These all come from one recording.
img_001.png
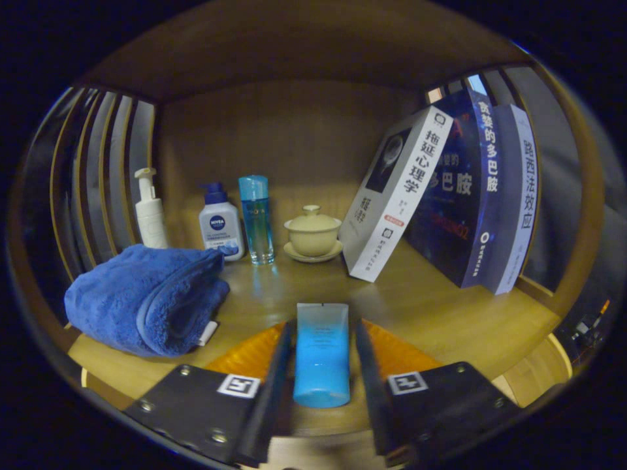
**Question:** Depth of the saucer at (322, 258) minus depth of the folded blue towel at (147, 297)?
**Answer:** 17.5 cm

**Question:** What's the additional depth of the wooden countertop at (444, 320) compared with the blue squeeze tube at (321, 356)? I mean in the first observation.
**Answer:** 4.8 cm

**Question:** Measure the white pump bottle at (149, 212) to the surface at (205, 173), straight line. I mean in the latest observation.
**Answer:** 13.2 cm

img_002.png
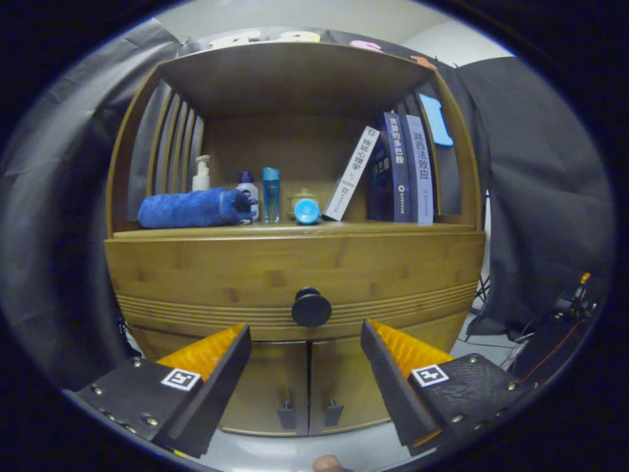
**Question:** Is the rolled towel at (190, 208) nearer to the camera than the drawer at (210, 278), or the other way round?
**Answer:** the drawer

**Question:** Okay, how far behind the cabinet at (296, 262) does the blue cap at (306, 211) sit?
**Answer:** 4.0 cm

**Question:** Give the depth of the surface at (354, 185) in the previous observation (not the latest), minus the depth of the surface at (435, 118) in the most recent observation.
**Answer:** -31.7 cm

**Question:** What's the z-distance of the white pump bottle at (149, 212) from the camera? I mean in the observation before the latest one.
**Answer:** 24.4 cm

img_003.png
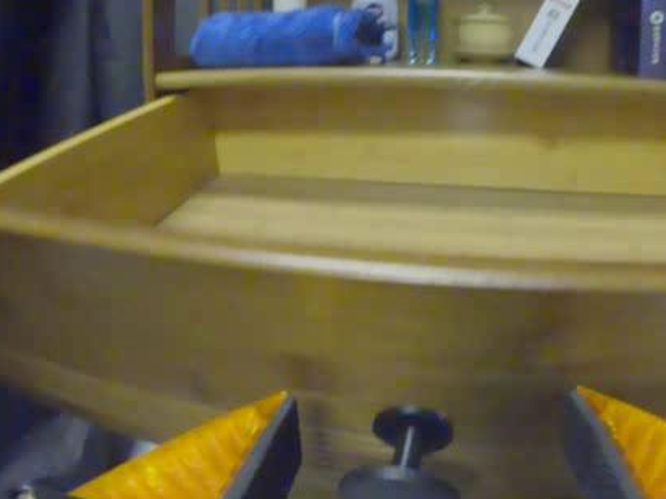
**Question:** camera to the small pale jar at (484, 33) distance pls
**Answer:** 55.5 cm

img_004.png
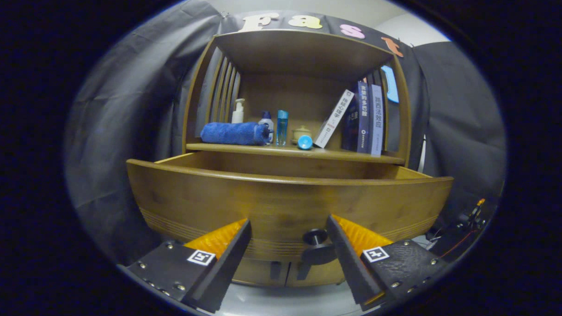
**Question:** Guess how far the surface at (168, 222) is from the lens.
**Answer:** 14.8 cm

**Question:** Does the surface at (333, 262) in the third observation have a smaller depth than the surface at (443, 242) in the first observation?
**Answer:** yes

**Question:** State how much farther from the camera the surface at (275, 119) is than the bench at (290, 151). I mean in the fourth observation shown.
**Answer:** 33.0 cm

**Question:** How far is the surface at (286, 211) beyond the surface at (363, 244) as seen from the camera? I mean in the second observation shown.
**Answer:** 33.3 cm

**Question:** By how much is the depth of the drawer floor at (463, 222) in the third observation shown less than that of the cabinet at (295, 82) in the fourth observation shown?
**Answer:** 19.6 cm

